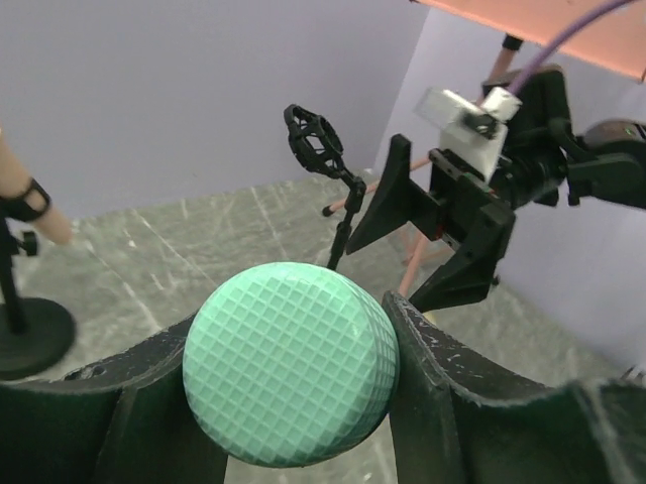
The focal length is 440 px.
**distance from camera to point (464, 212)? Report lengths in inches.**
14.2 inches

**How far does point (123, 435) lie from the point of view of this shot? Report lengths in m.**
0.057 meters

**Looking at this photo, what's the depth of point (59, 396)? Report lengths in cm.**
4.5 centimeters

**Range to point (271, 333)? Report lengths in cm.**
8.7 centimeters

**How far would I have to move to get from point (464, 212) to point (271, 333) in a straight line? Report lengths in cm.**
30.4 centimeters

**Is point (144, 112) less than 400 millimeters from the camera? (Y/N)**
N

